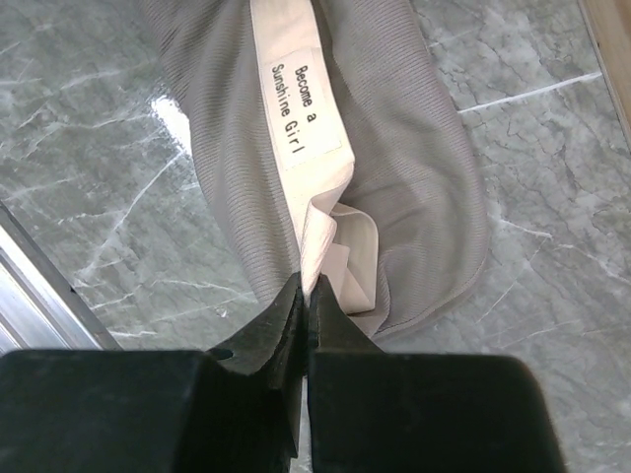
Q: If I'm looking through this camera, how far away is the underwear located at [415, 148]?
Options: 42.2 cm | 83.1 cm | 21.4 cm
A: 21.4 cm
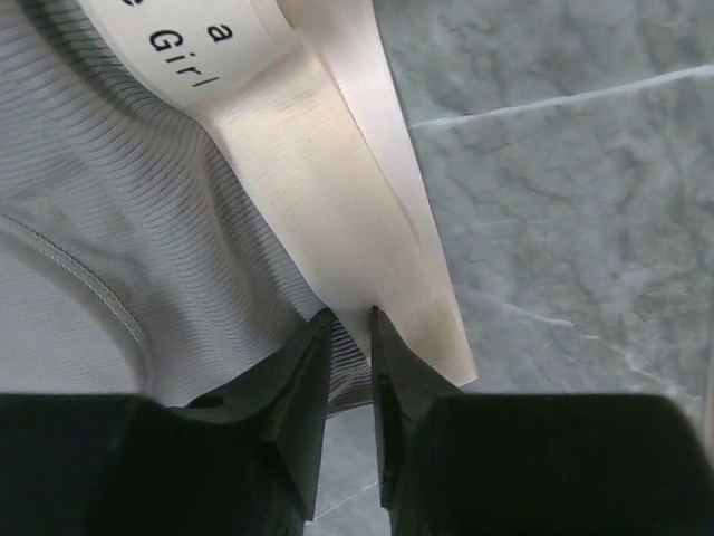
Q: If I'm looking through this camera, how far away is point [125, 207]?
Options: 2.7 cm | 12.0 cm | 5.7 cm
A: 12.0 cm
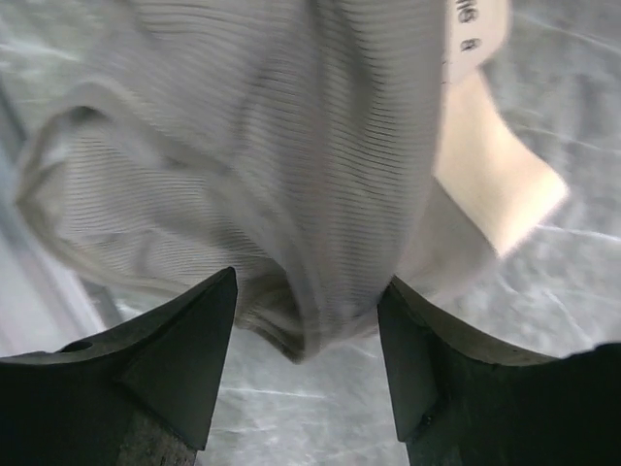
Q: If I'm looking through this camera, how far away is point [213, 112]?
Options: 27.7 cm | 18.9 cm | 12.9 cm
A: 12.9 cm
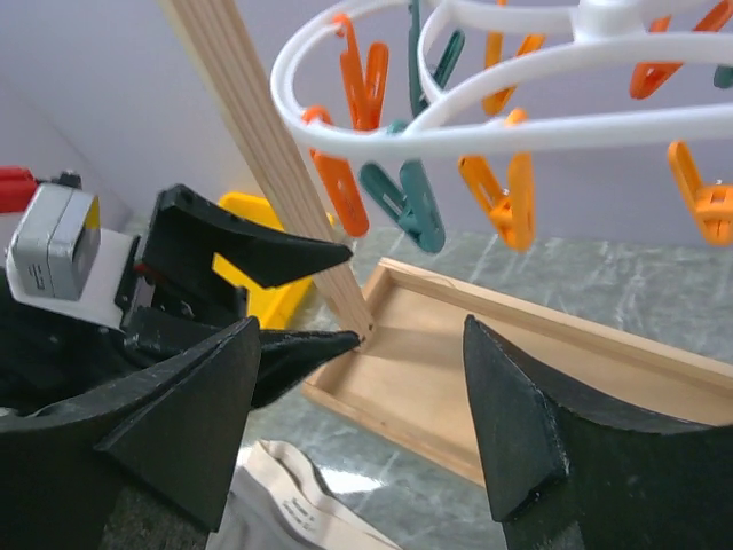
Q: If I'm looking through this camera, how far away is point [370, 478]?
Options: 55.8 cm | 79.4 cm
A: 55.8 cm
